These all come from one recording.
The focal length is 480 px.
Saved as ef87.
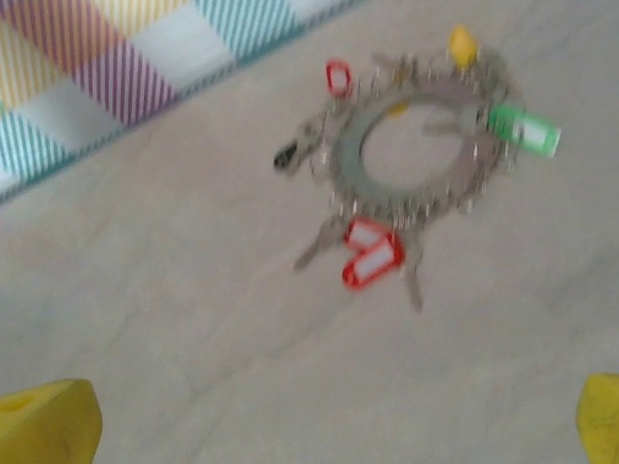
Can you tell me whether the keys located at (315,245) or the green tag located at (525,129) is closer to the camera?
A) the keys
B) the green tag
B
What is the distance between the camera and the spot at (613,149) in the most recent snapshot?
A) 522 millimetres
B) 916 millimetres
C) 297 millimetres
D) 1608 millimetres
C
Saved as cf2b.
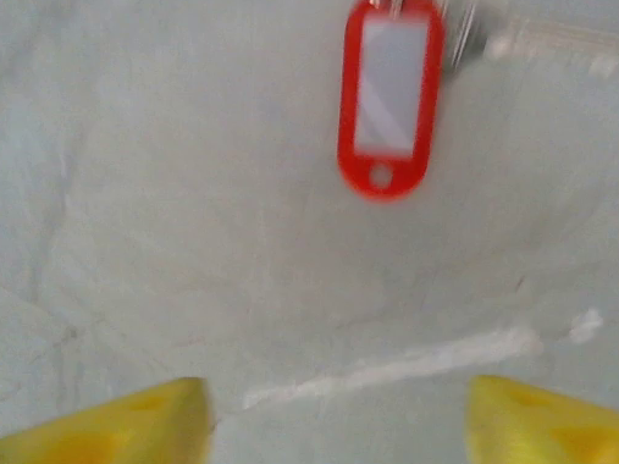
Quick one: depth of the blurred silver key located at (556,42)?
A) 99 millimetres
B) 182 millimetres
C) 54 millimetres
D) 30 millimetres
A
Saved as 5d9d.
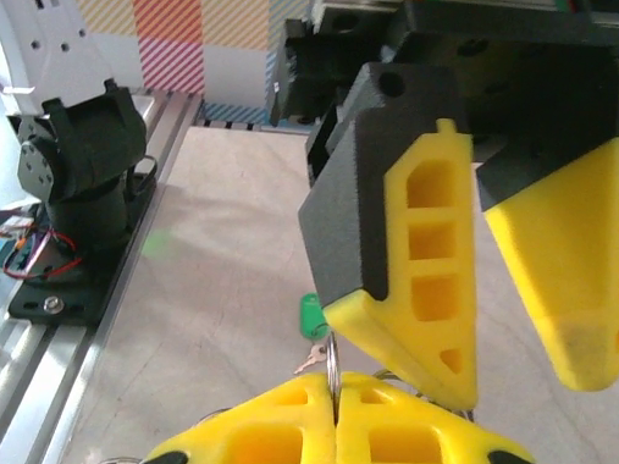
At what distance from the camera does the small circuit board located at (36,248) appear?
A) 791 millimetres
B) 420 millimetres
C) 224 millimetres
B
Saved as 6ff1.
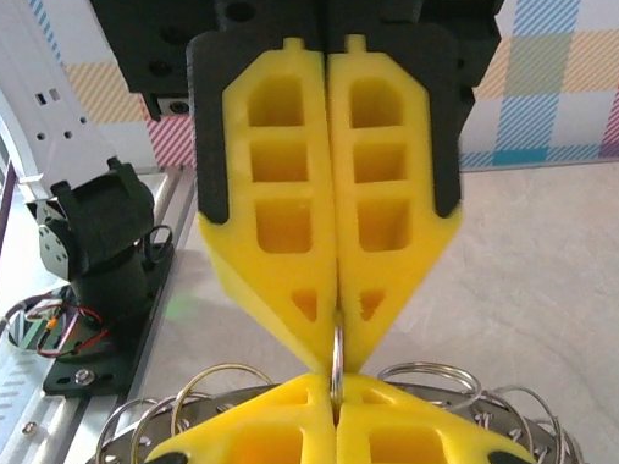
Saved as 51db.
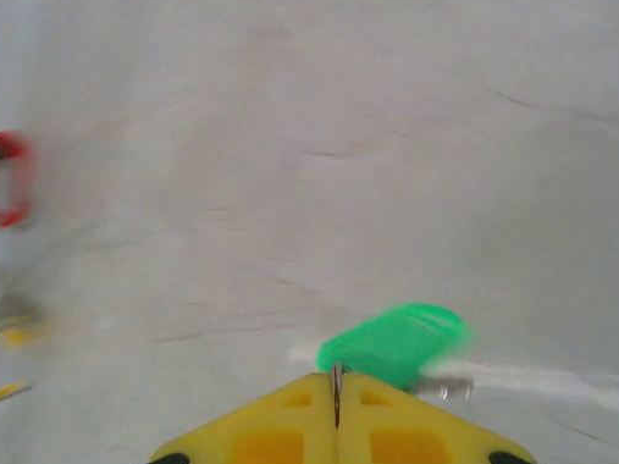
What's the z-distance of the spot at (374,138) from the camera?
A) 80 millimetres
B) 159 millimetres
B
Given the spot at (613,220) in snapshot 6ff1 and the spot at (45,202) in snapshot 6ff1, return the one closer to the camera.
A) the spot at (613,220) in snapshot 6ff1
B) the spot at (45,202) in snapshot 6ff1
B
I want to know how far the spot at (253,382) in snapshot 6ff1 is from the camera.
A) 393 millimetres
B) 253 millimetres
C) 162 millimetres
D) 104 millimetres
A
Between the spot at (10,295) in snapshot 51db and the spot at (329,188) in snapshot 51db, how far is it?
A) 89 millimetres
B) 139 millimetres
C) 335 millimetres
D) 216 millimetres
D
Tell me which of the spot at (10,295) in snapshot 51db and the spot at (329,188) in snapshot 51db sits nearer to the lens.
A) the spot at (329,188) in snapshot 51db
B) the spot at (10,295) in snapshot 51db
A
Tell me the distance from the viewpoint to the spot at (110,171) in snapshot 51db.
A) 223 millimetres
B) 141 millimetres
A
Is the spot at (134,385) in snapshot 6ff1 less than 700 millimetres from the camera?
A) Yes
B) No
A
